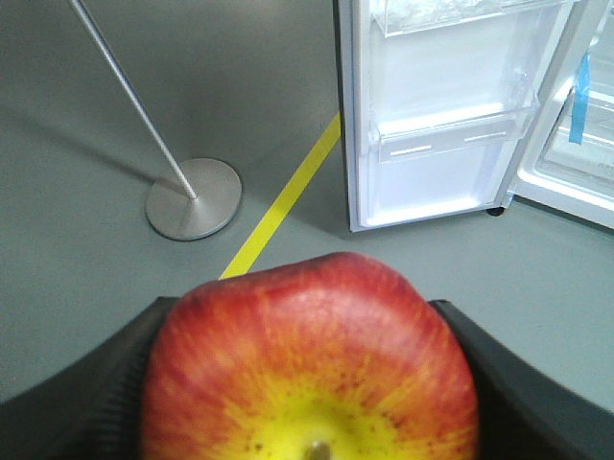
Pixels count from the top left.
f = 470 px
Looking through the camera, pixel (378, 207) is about 111.4 centimetres away.
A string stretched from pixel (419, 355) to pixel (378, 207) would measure 103.7 centimetres.
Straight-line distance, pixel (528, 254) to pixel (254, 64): 110.3 centimetres.
